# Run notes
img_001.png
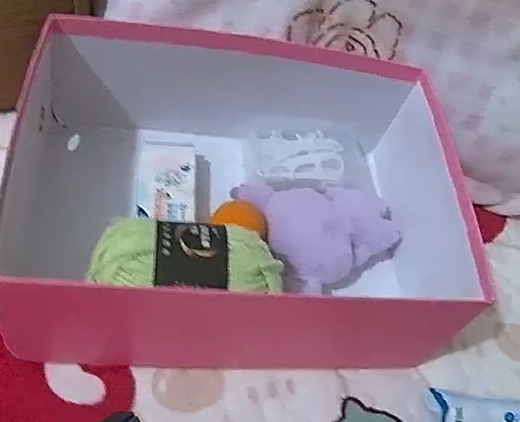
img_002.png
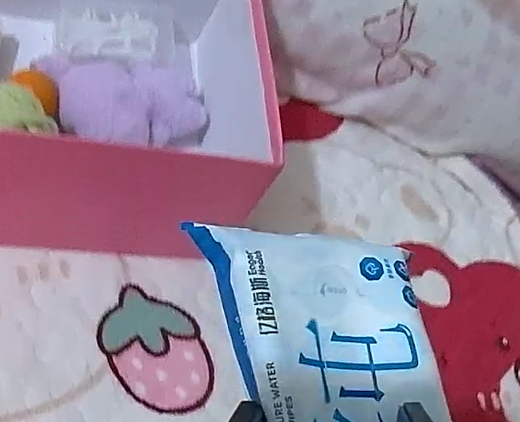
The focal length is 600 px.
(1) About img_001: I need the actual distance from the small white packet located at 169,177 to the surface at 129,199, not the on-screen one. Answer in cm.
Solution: 3.6cm
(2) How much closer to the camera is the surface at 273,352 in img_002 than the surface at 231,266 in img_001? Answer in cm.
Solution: 18.9cm
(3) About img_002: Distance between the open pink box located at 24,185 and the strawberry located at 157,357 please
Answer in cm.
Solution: 12.6cm
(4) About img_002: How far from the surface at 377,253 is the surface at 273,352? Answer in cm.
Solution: 4.8cm
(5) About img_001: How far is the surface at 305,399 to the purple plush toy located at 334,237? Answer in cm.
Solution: 11.6cm
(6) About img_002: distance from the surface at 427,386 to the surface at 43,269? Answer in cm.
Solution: 25.7cm
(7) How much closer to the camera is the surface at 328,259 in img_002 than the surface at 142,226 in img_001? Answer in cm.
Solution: 17.4cm
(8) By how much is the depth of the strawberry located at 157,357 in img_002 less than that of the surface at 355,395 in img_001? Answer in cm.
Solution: 5.6cm
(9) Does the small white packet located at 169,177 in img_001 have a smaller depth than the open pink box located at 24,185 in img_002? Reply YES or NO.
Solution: NO
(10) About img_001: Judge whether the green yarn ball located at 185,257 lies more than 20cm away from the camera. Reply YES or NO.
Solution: YES
